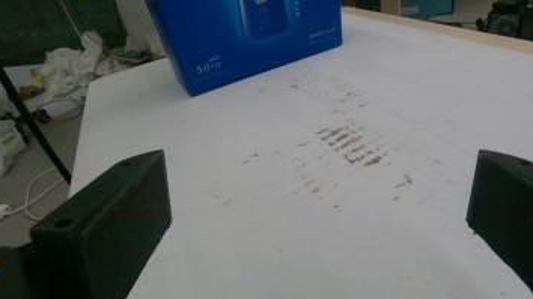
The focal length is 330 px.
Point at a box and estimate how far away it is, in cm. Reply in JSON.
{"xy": [246, 17], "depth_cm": 41.7}
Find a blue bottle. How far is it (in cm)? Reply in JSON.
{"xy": [261, 0], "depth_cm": 41.6}
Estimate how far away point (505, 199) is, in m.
0.084
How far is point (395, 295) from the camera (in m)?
0.168
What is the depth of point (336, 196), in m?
0.236
